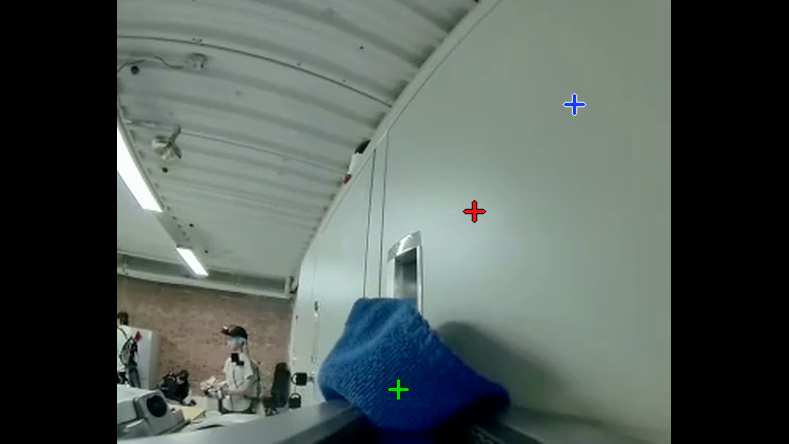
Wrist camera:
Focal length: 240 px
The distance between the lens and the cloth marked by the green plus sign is 67 mm.
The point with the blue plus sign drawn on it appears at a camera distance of 78 mm.
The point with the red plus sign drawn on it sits 113 mm from the camera.
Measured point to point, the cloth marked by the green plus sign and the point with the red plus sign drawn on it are 86 mm apart.
